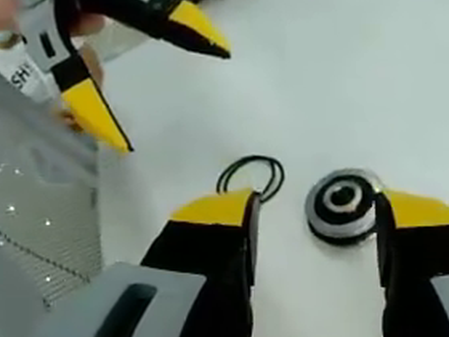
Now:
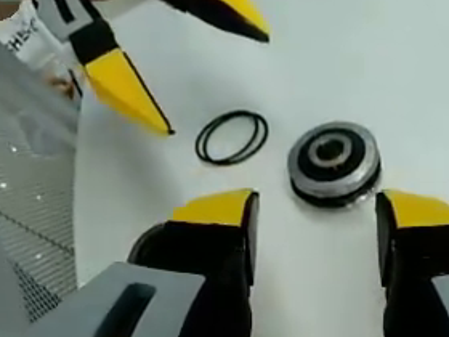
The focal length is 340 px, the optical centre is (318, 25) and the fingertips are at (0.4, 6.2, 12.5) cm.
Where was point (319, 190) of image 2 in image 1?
[335, 231]
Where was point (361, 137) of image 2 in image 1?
[370, 182]
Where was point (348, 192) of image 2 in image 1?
[360, 233]
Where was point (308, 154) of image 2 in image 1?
[323, 201]
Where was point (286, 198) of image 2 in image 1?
[304, 237]
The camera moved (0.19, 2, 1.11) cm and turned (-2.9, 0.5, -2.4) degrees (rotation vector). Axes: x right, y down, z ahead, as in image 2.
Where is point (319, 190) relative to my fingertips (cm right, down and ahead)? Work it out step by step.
Same point in image 1: (335, 231)
Lens distortion: too large to triangulate
Depth ≈ 13.1 cm
Right of the camera ≈ 0.1 cm
Down from the camera ≈ 6.9 cm
Offset = (right, down, depth) - fingertips = (0.1, 6.9, 13.1) - (0.4, 6.2, 12.5) = (-0.3, 0.7, 0.6) cm
Is that point where the fingertips would close? maybe
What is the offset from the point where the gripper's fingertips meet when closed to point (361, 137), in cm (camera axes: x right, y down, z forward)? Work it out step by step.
Same point in image 1: (370, 182)
Lens distortion: too large to triangulate
Depth ≈ 14.8 cm
Right of the camera ≈ 2.0 cm
Down from the camera ≈ 5.1 cm
Offset = (right, down, depth) - fingertips = (2.0, 5.1, 14.8) - (0.4, 6.2, 12.5) = (1.6, -1.1, 2.3) cm
Is that point where the fingertips would close? no
